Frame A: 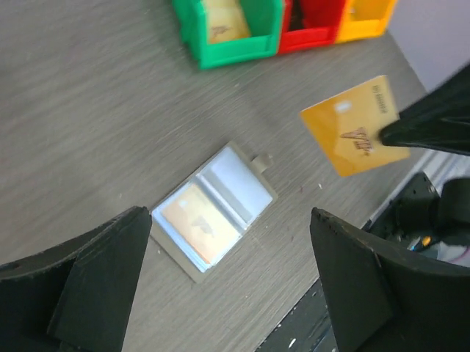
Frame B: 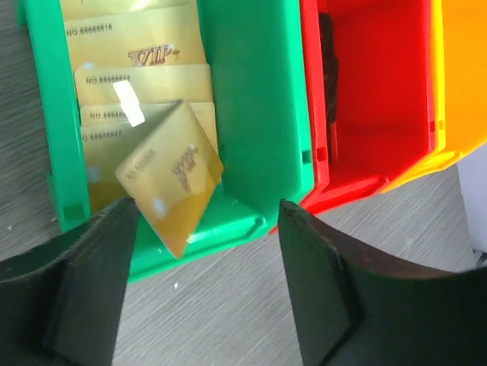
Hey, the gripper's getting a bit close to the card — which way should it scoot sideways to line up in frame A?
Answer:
right
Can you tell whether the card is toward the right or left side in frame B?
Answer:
left
